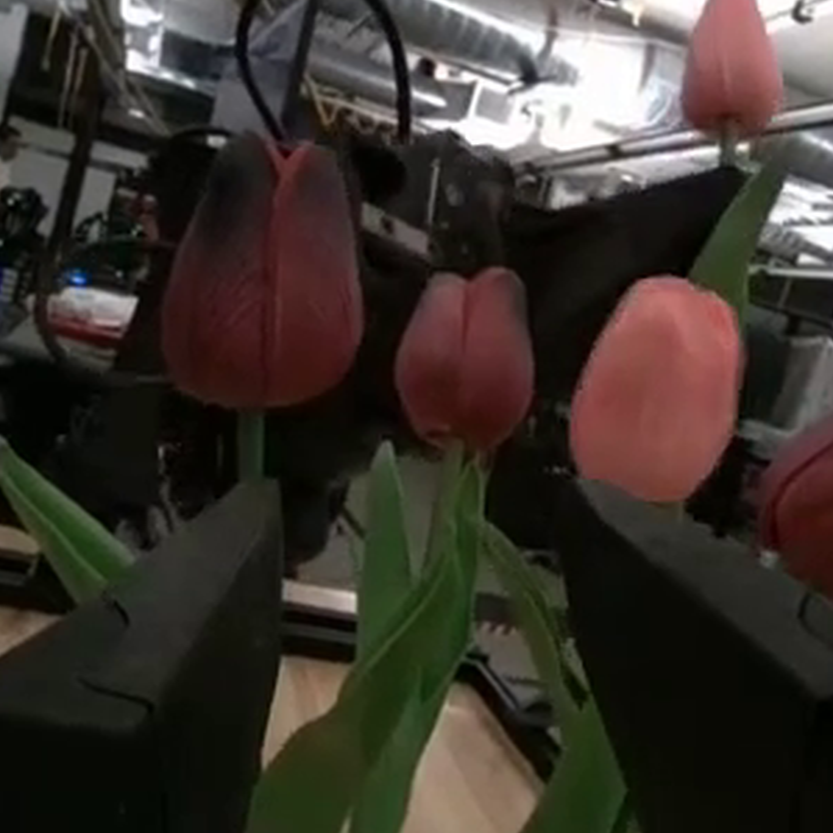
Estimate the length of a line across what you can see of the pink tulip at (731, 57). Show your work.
Real size ≈ 2.5 cm
Edge pixels: (690, 52), (775, 64)
Apparent size = √((775 - 690)² + (64 - 52)²) = 86 px
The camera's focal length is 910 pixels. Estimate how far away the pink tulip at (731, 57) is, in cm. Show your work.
Depth = focal length · real size / apparent size = 910 · 2.5 / 86 = 26.5 cm
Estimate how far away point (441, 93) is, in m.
5.204
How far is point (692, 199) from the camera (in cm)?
26.9
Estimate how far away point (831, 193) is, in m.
5.154
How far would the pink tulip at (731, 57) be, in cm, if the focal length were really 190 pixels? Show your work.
Depth = focal length · real size / apparent size = 190 · 2.5 / 86 = 5.5 cm
